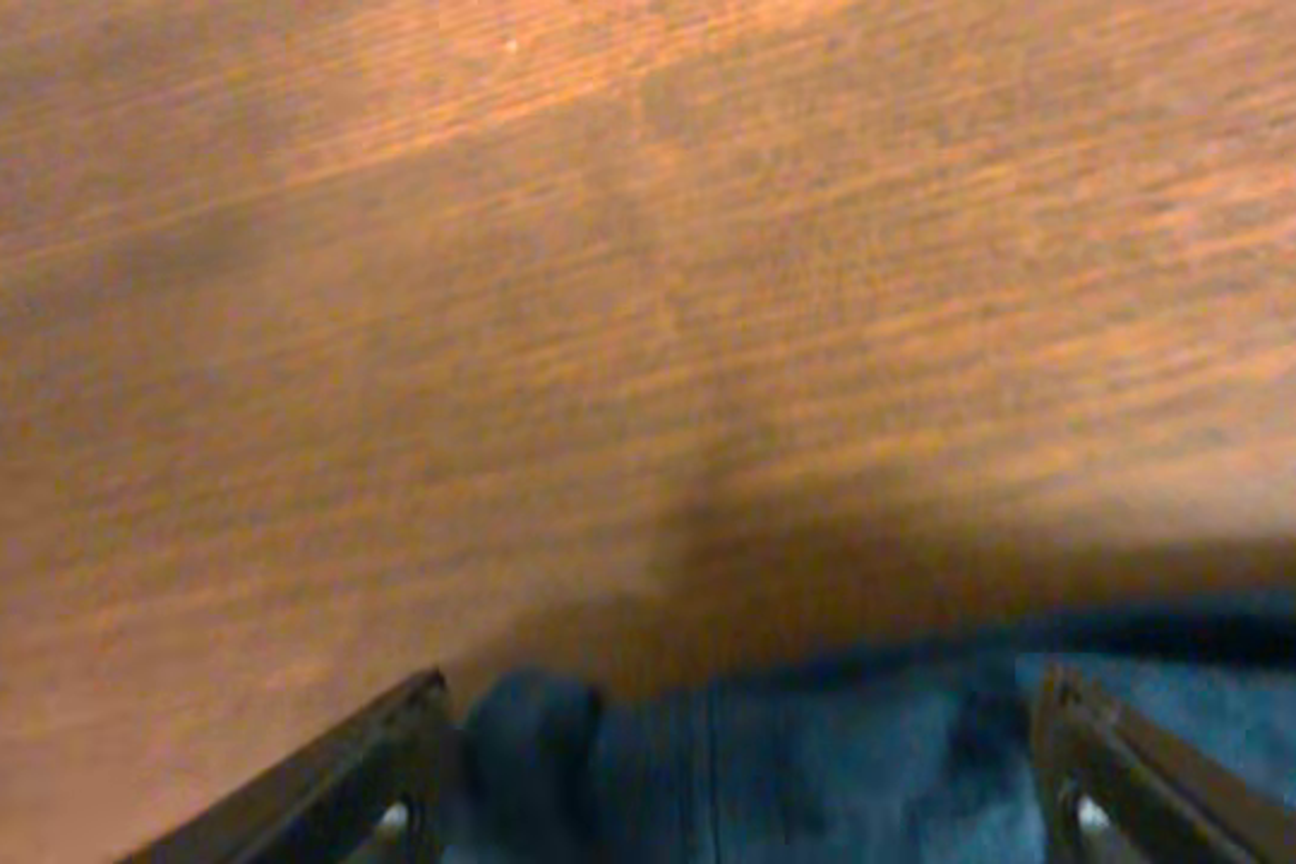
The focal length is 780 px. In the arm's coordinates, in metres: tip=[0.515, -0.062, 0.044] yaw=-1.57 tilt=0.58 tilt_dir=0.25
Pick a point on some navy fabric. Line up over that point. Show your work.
Navy fabric: at (1287, 673)
Spot straight below the gripper: (790, 643)
Offset right in the image ≈ 0.083 m
Offset up in the image ≈ -0.001 m
Image right, in the arm's axes = (cos(yaw), sin(yaw)) = (cos(-1.57), sin(-1.57)) = (0.001, -1.000)
Image up, in the arm's axes = (-sin(yaw), cos(yaw)) = (1.000, 0.001)
Move = offset right × image right + offset up × image up = 0.083 × (0.001, -1.000) + (-0.001) × (1.000, 0.001) = (-0.001, -0.083) m
Goal = tip + move = (0.515, -0.062) + (-0.001, -0.083) = (0.514, -0.145) m
Distance to move = √((-0.001)² + (-0.083)²) = 0.083 m
Lined up before moving (within 0.02 m)? 0.083 ≥ 0.02, so no
